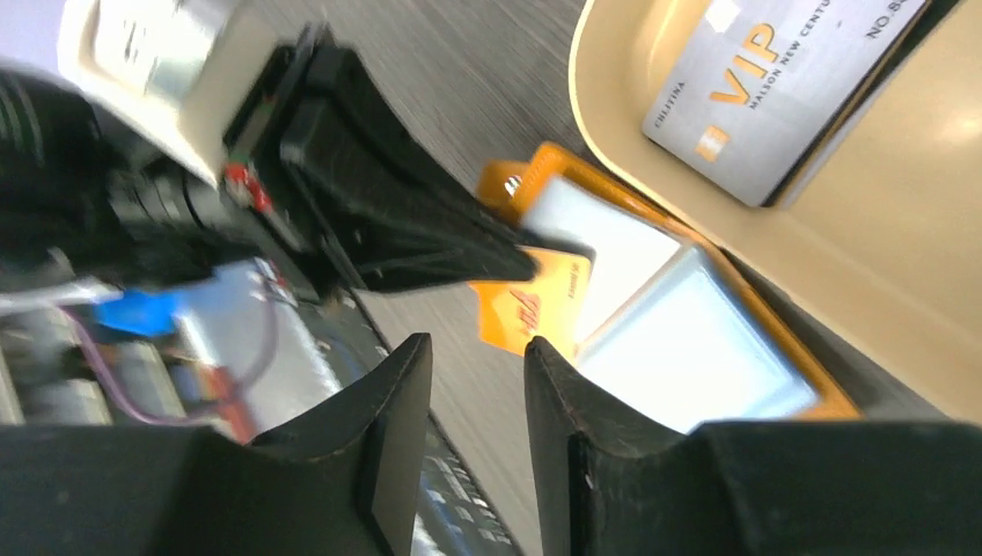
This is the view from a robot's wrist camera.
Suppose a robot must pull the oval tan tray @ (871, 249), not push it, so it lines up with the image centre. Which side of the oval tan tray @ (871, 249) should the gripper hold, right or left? left
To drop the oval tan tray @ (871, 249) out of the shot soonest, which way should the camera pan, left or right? left
